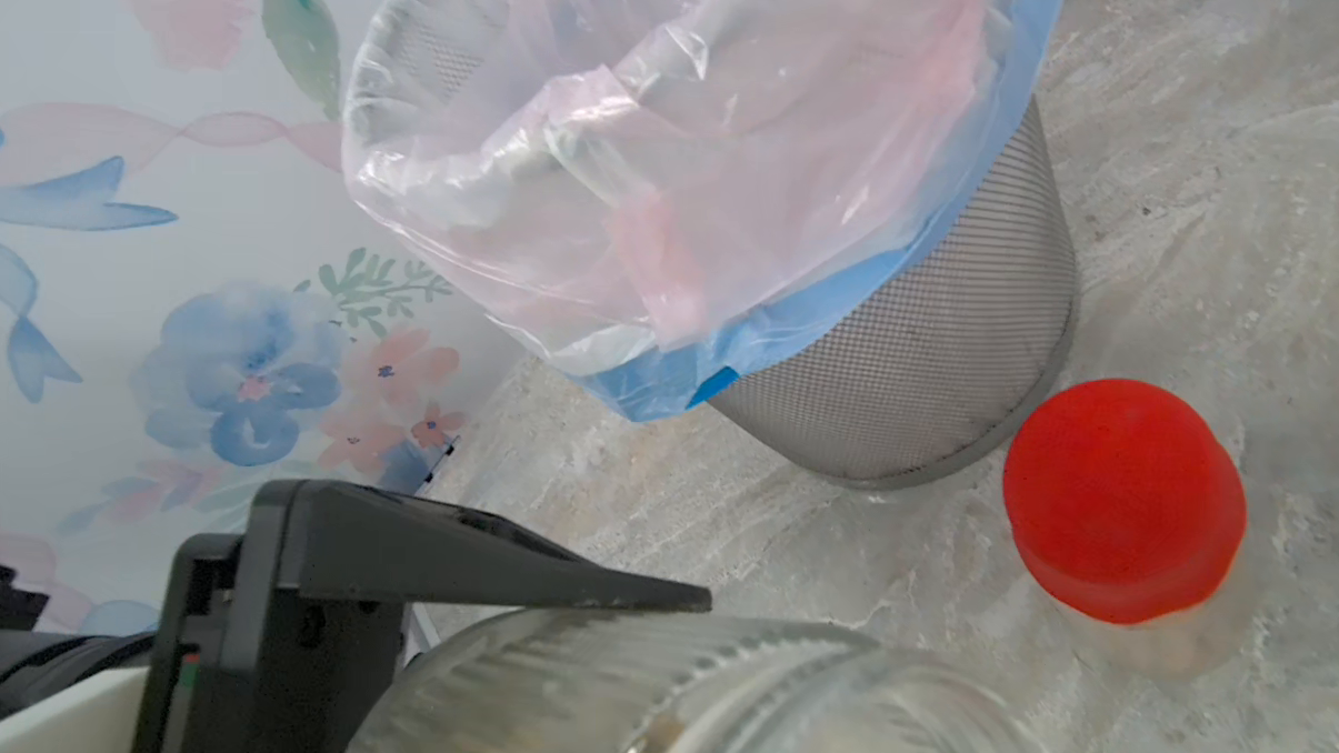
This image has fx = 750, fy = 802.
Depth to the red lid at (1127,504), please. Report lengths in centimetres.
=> 23.1 cm
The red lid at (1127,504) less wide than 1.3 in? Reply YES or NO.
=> NO
